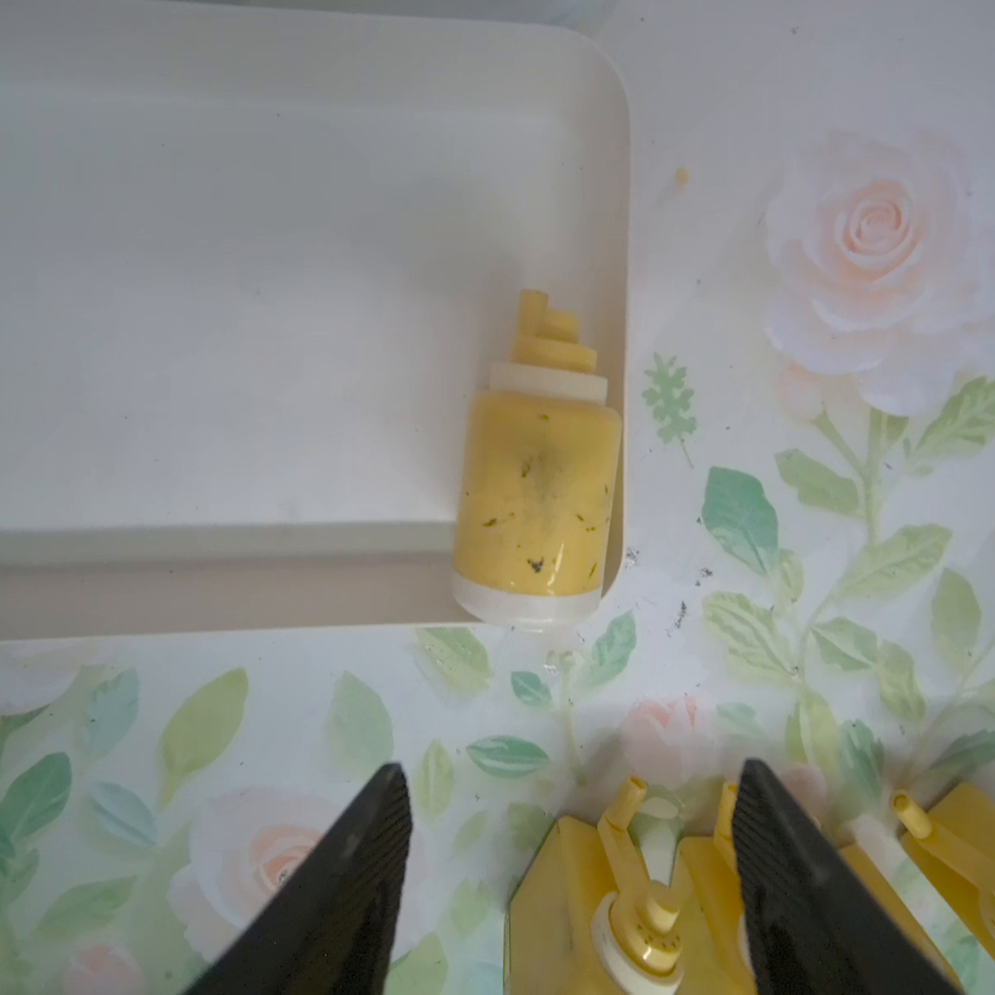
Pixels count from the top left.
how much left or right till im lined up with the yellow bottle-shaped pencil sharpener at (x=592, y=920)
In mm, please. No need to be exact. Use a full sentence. The left-right offset of the yellow bottle-shaped pencil sharpener at (x=592, y=920) with respect to the end effector is 5 mm right.
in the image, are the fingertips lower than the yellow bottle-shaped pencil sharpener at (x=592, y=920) No.
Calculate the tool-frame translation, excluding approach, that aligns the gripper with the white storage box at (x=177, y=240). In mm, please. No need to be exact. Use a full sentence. To line the gripper up with the white storage box at (x=177, y=240) in its own frame, it should move 151 mm left and 69 mm up.
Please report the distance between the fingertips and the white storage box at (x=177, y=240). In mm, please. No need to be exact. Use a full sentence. The distance separating the white storage box at (x=177, y=240) from the fingertips is 234 mm.
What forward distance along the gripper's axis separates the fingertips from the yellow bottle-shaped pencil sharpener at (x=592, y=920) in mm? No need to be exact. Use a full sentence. Looking down the gripper's axis, the fingertips are behind the yellow bottle-shaped pencil sharpener at (x=592, y=920) by 57 mm.
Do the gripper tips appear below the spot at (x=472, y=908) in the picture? No.
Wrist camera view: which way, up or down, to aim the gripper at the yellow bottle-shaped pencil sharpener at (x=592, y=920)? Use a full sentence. For pointing at the yellow bottle-shaped pencil sharpener at (x=592, y=920), the required shift in the wrist image is down.
